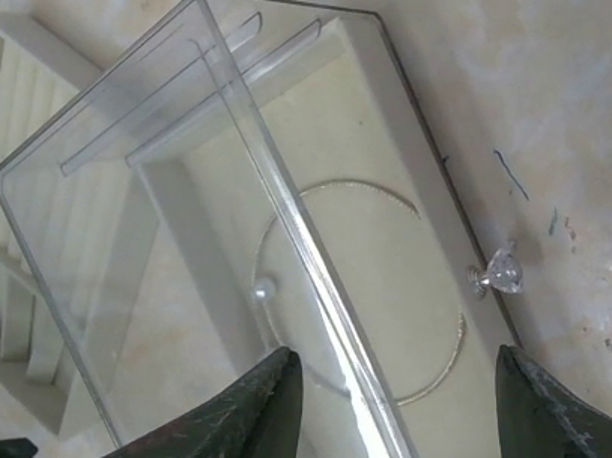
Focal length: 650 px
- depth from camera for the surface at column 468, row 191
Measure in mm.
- 270 mm
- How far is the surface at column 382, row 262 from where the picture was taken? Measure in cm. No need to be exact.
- 30 cm
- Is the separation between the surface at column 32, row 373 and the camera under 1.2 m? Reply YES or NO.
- YES
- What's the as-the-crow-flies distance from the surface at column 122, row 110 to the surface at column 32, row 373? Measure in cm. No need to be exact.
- 33 cm
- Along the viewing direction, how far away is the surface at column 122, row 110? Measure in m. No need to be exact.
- 0.24 m
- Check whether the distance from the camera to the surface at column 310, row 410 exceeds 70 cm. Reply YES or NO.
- NO
